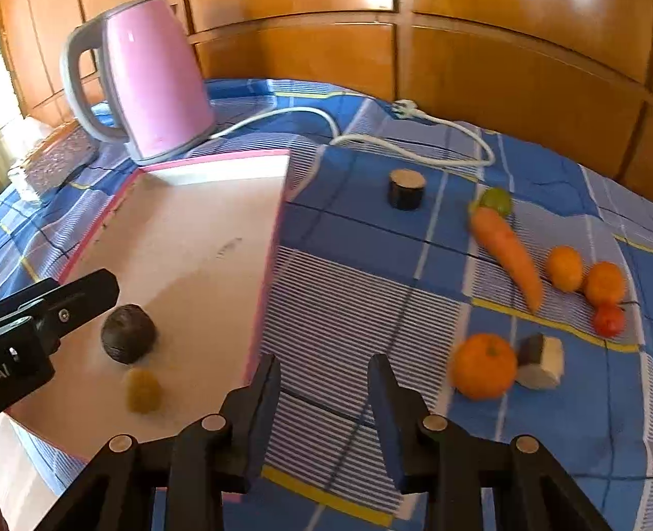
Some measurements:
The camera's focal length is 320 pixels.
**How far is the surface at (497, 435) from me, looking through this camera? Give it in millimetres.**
141 millimetres

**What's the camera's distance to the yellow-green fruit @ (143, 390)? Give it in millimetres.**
151 millimetres

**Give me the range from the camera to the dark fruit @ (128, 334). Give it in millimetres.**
168 millimetres

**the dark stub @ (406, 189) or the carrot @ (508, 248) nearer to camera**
the carrot

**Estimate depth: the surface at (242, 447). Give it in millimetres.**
67 millimetres

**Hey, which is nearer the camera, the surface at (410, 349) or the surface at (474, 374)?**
the surface at (474, 374)

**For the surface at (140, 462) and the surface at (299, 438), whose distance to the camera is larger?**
the surface at (299, 438)

